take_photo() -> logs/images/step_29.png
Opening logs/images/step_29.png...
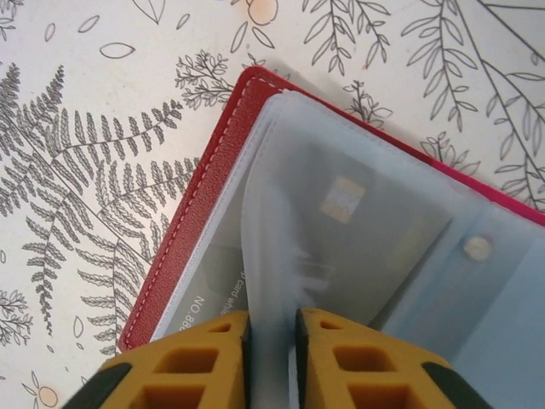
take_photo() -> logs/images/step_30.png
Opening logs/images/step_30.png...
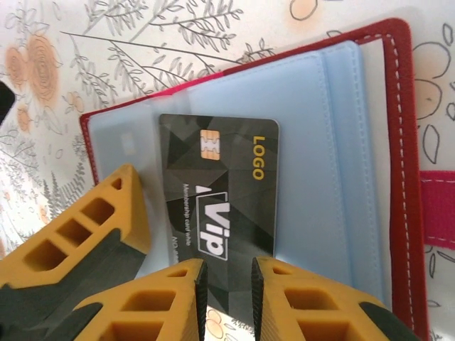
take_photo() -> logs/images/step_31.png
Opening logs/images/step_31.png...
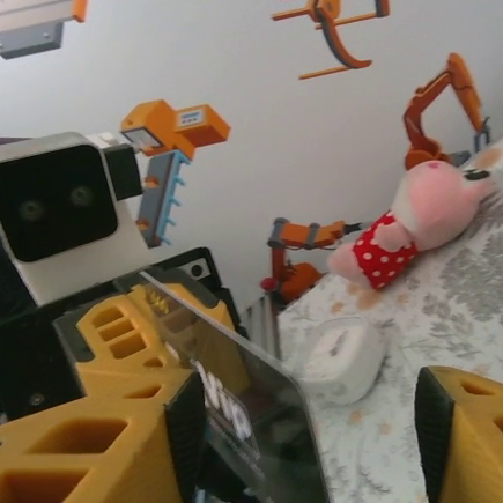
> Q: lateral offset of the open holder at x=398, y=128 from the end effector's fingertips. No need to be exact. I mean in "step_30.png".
Right: 0.05 meters
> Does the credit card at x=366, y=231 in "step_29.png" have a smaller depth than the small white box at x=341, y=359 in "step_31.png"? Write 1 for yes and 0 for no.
1
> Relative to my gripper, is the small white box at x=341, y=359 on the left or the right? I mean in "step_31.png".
Right
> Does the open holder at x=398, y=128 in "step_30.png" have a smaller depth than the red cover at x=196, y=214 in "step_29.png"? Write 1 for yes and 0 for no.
1
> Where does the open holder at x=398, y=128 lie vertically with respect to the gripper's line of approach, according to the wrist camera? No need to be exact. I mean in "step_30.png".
Up: 0.05 meters
